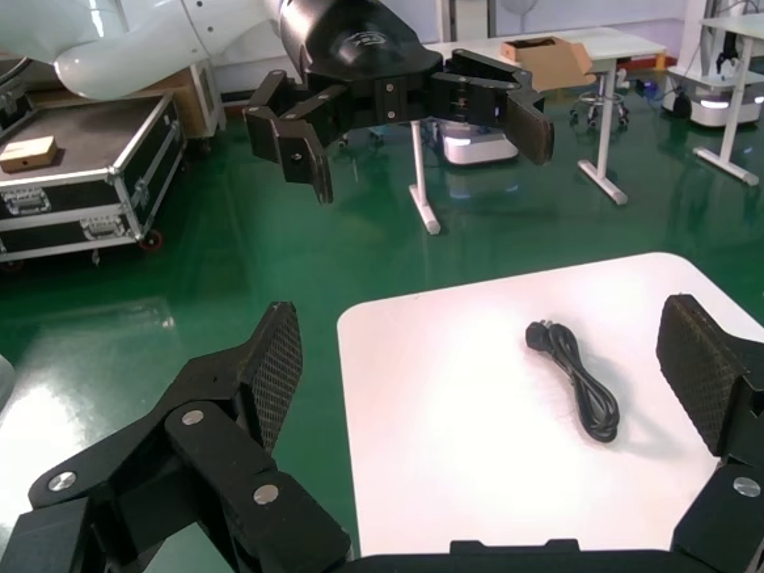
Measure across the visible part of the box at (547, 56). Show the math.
True span ≈ 22.2 cm
Edges: (545, 37), (552, 88)
Span in the image = √((552 - 545)² + (88 - 37)²) = 51 px
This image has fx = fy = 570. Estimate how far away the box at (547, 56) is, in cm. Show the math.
Distance from the camera = focal length × true span / span in the image = 570 × 22.2 / 51 = 248.1 cm
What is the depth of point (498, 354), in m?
0.801
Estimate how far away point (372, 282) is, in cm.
234.6
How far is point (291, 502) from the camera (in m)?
0.080
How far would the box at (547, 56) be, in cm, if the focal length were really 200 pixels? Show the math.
Distance from the camera = focal length × true span / span in the image = 200 × 22.2 / 51 = 87.1 cm
